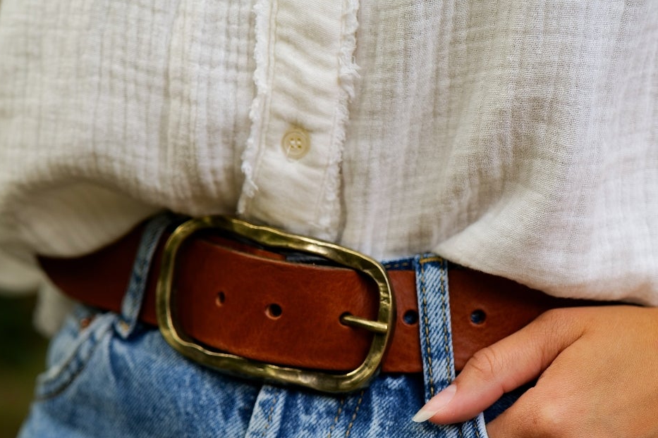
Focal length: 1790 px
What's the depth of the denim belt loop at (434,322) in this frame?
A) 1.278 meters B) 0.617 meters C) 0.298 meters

B) 0.617 meters

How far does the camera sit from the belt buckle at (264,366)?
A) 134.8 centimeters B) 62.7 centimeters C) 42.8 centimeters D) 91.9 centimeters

B) 62.7 centimeters

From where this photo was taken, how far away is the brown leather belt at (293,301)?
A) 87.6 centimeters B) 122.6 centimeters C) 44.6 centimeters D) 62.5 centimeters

D) 62.5 centimeters

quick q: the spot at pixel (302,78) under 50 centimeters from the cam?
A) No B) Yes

A) No

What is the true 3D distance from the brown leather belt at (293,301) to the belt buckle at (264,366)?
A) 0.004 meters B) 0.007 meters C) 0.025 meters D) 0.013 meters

C) 0.025 meters

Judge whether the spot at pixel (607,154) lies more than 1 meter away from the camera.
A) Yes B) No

B) No

